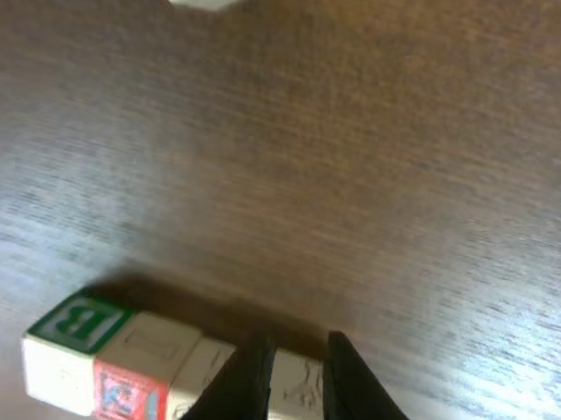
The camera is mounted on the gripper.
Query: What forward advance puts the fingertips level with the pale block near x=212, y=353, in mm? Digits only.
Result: 48
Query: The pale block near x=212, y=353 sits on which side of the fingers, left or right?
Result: left
